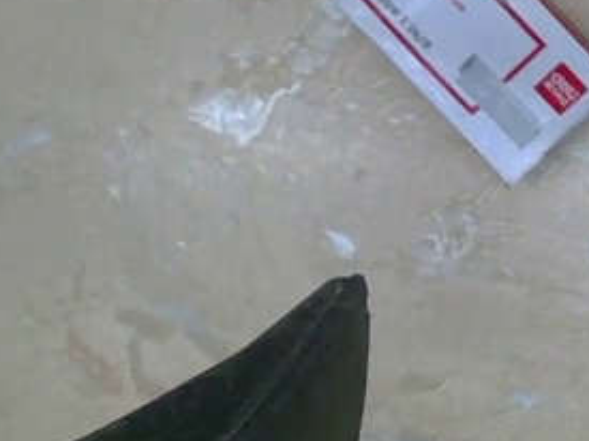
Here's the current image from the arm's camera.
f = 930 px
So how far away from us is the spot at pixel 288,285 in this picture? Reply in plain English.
Somewhere near 0.286 metres.

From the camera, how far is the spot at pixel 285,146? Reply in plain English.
0.270 metres, roughly.

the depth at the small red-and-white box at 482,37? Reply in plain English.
Roughly 0.227 metres.

